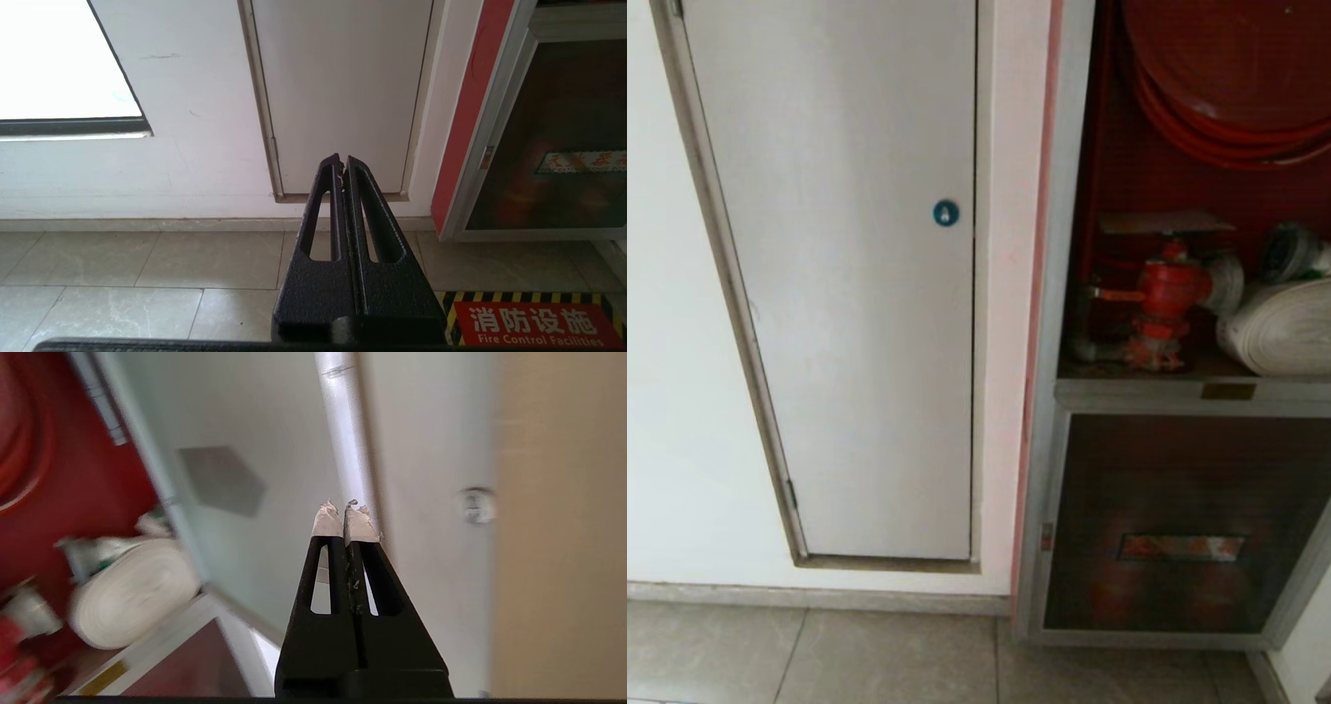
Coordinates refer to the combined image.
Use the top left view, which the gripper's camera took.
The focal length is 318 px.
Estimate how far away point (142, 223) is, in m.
1.503
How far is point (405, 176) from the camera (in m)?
1.292
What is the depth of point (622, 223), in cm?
111.3
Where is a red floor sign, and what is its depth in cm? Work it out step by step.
Position in the image: (534, 325)
Edges: (455, 323), (612, 324)
Apparent span = sqrt((612 - 455)^2 + (324 - 323)^2) = 157 px
True span: about 52.7 cm
Distance = focal length * true span / apparent span = 318 * 52.7 / 157 = 106.7 cm
